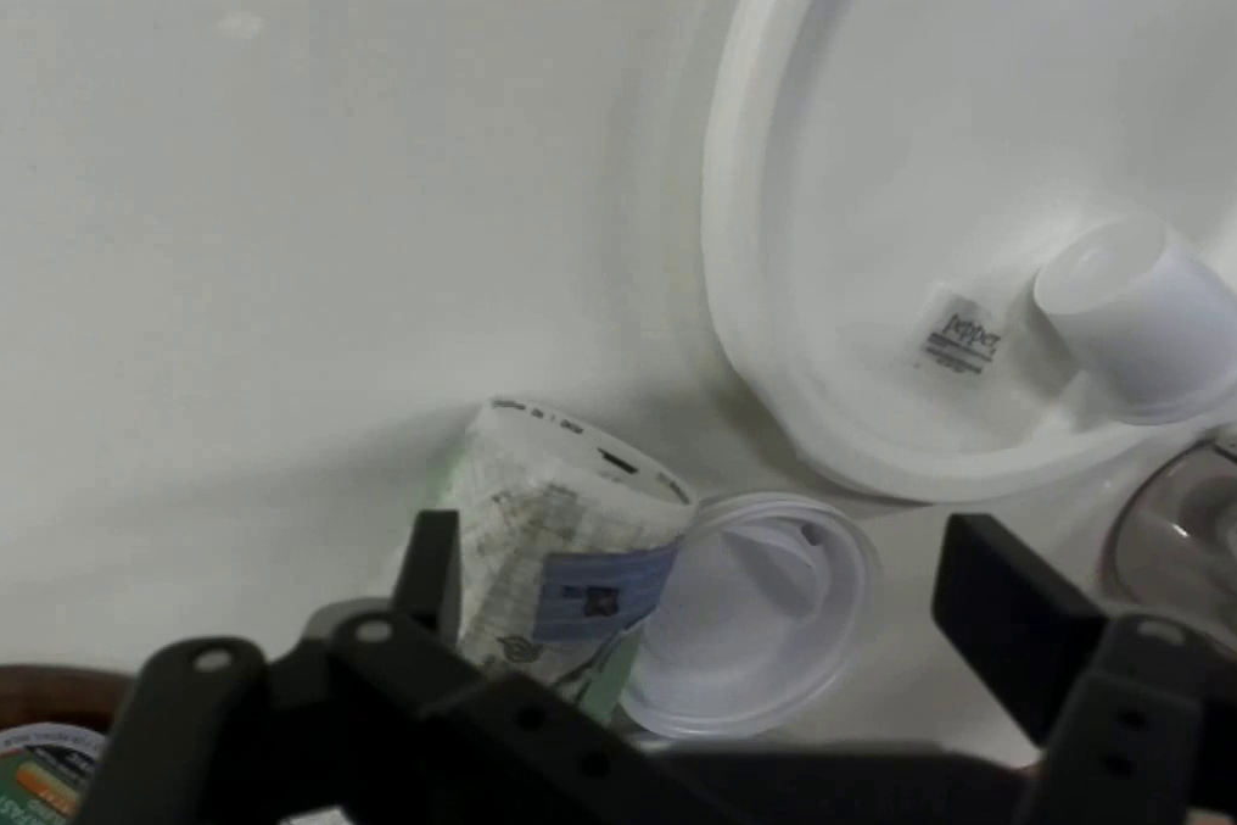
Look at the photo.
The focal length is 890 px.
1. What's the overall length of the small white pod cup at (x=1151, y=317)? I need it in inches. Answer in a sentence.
I make the small white pod cup at (x=1151, y=317) about 2.3 in.
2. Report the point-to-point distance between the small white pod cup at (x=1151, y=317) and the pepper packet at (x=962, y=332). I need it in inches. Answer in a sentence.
The distance is about 1.9 in.
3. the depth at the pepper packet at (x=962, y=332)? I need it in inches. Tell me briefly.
10.7 in, roughly.
